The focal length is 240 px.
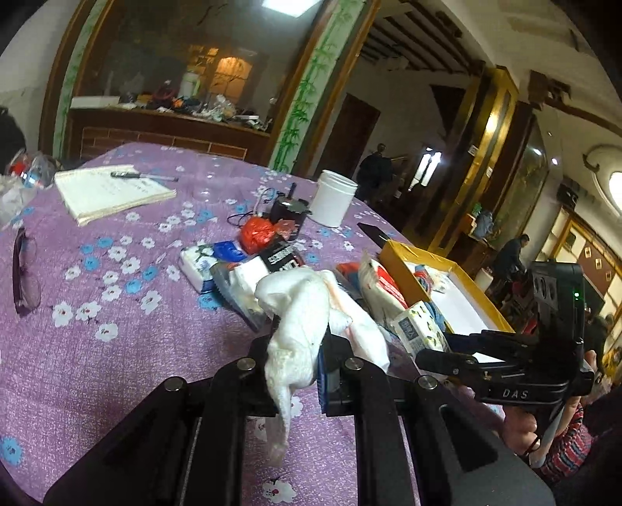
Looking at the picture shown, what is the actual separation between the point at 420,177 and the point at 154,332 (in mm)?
4268

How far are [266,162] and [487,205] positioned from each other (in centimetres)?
285.7

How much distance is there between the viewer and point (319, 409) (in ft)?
0.519

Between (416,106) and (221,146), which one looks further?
(416,106)

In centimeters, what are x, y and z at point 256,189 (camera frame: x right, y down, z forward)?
(-9.7, -15.3, 53.9)

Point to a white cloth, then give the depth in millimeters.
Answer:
(299, 311), 96 millimeters

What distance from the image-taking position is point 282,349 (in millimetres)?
83

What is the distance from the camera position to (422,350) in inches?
6.84

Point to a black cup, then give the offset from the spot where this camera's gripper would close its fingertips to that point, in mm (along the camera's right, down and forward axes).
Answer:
(290,212), offset (-12, -100, 233)

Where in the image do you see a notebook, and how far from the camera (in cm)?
[113,193], 29.0 cm

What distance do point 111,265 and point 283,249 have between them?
18.9cm

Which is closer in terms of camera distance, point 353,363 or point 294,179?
point 353,363

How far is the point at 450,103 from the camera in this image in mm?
3103

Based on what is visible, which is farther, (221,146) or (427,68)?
(427,68)

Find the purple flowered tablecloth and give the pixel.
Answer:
(97,311)

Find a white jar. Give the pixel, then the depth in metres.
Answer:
[333,199], 0.482 metres

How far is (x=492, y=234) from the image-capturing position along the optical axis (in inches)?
104.18

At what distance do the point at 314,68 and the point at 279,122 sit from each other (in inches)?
17.63

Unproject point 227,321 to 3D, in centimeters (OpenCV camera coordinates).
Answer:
(-6.3, 5.9, 20.3)

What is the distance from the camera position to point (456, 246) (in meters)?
2.416

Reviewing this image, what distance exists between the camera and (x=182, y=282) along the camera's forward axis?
0.220 metres

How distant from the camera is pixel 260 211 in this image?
39.2cm

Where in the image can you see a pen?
(140, 175)
